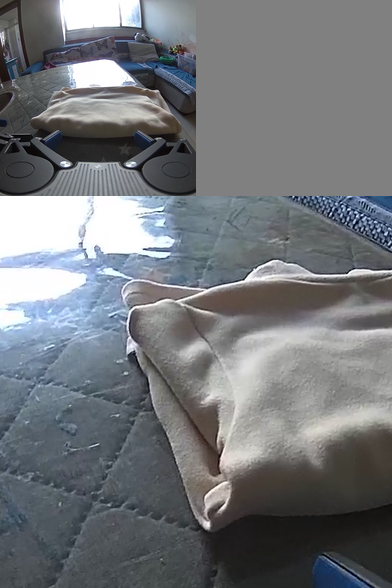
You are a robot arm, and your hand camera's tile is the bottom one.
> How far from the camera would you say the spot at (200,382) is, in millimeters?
214 millimeters
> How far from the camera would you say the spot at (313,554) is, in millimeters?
180 millimeters
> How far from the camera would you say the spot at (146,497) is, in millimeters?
195 millimeters
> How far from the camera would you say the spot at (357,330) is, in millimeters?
265 millimeters
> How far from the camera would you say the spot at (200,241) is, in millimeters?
391 millimeters
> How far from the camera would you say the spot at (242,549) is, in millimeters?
180 millimeters
